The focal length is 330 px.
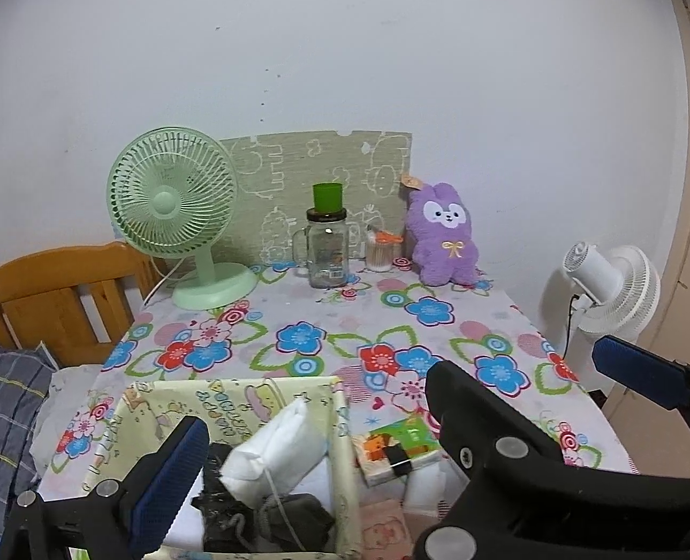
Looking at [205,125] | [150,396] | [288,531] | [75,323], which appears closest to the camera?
[288,531]

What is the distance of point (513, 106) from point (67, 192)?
107.5cm

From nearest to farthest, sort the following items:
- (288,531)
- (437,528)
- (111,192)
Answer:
(437,528) < (288,531) < (111,192)

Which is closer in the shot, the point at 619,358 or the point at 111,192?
the point at 619,358

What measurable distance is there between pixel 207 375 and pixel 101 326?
0.595m

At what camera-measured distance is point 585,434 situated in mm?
289

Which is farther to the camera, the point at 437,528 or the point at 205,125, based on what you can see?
the point at 205,125

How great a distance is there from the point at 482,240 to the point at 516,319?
29.8cm

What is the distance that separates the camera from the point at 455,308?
552mm

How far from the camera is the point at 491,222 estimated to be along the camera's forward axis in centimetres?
74.7

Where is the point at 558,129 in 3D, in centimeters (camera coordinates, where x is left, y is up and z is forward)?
(-53.4, 40.5, 64.7)

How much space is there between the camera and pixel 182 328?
1.660 feet

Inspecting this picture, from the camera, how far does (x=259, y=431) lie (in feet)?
0.732

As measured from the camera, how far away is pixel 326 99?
600mm

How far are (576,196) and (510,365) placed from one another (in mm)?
630

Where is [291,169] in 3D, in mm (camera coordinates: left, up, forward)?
(109, 234, 657)

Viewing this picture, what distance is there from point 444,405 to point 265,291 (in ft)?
1.826

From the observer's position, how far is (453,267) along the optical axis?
614 millimetres

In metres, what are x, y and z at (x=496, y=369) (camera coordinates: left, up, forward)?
(-0.209, -0.117, 0.406)

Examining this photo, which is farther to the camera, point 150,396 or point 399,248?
point 399,248

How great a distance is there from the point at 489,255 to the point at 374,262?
32.2 centimetres

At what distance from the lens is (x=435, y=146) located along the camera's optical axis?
661 mm

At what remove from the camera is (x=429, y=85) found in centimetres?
59.9
